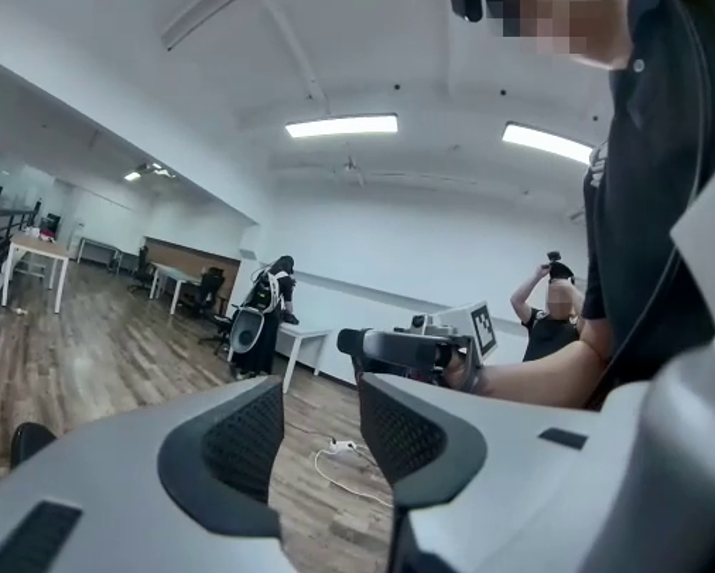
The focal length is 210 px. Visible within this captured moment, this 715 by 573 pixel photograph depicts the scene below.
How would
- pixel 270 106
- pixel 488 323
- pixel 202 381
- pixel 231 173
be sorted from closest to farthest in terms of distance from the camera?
1. pixel 488 323
2. pixel 202 381
3. pixel 270 106
4. pixel 231 173

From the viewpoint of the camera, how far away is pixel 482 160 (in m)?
2.396

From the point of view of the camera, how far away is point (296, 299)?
328.7 cm

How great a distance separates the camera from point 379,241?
3.081m

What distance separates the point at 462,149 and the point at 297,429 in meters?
3.546

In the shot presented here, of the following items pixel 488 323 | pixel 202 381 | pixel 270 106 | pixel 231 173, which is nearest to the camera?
pixel 488 323

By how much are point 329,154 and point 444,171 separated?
172.3 centimetres

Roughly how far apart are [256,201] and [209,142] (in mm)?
1286

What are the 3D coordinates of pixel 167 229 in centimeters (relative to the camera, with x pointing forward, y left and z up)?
(427.6, 514.9, 151.7)

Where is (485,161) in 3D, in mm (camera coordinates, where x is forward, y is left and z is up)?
(2400, -1738, 1578)

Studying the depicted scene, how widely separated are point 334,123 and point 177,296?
4.098m

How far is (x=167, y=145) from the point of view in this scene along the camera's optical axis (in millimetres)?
1557

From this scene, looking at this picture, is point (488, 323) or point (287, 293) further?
point (287, 293)

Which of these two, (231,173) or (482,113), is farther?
(231,173)

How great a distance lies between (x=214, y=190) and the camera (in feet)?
7.873

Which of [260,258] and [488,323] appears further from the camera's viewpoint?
[260,258]

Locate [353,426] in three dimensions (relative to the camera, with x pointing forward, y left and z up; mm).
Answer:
(1948, -5, -1401)

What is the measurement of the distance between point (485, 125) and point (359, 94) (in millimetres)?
1443

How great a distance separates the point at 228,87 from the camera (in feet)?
5.728

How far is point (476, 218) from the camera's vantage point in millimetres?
2792

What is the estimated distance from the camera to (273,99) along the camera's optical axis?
2.016 metres

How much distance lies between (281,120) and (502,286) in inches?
145.26

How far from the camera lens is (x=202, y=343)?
2589 millimetres
